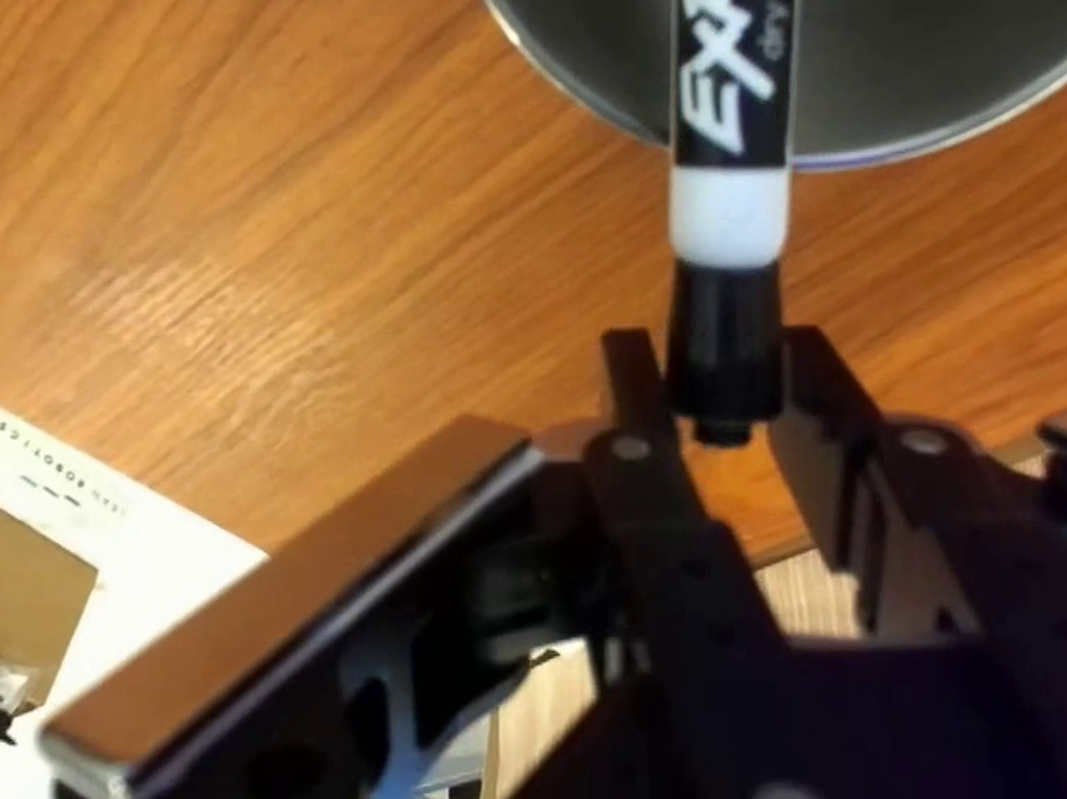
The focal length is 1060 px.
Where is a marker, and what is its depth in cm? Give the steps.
Pixel: (733, 261)
Endpoints: (674, 97), (789, 103)
Span in pixels = sqrt((789 - 674)^2 + (103 - 97)^2) = 115 px
Actual span ≈ 1.5 cm
Depth = focal length * actual span / span in pixels = 1060 * 1.5 / 115 = 13.8 cm
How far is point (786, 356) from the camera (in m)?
0.159
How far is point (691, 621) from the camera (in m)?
0.090
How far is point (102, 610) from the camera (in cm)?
153.4
